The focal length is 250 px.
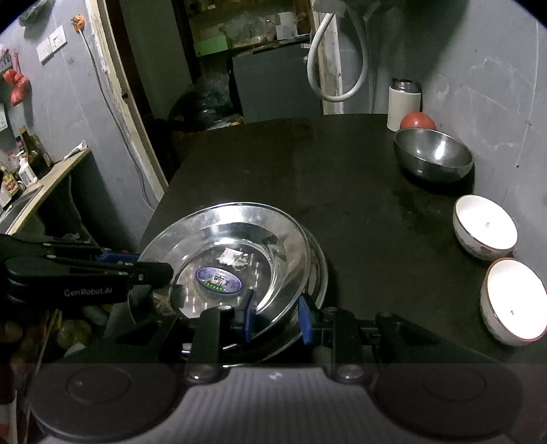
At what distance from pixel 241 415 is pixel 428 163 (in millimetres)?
325

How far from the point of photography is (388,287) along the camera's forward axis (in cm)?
22.3

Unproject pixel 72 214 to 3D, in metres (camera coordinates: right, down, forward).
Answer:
(-0.929, -0.088, 0.891)

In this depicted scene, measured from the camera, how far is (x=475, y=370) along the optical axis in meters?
0.043

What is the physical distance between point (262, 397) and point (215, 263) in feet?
0.588

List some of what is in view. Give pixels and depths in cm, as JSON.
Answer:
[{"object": "steel bowl", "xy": [434, 154], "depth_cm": 32.7}, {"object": "plate", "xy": [232, 232], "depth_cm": 23.3}, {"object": "white canister", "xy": [403, 106], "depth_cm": 40.1}, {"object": "red ball", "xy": [417, 121], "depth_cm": 35.7}]

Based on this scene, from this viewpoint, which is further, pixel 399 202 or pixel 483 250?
pixel 399 202

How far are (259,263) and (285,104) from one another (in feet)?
3.518

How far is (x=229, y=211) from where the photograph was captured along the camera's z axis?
0.777 ft

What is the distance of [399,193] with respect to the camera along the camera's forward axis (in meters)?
0.316

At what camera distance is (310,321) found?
0.341 feet

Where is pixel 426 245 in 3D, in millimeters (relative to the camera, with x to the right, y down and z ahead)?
(167, 13, 248)

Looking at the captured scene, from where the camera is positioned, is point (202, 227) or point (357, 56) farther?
point (357, 56)

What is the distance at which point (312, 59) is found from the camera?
538mm

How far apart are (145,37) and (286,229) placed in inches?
77.56

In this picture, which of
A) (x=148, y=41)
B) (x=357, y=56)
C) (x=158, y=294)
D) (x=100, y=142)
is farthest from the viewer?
(x=148, y=41)

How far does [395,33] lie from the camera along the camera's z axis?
39.4 cm

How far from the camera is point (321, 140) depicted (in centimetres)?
45.1
